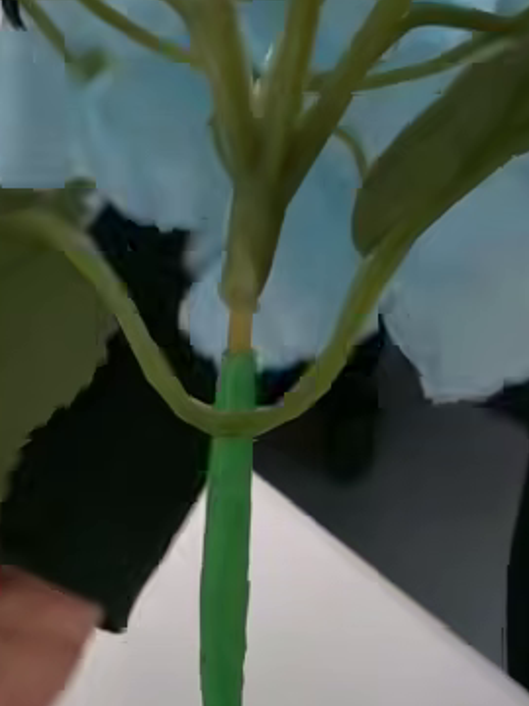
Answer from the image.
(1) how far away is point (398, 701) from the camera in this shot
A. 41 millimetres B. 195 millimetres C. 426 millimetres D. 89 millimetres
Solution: C.
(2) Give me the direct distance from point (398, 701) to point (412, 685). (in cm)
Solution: 1.4 centimetres
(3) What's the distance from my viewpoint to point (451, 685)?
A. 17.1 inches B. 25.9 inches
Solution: A.
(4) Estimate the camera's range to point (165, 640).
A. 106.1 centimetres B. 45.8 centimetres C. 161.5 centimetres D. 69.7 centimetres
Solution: B.
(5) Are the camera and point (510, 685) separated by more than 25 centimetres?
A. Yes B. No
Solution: A.
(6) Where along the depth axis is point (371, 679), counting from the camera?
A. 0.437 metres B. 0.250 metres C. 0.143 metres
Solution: A.
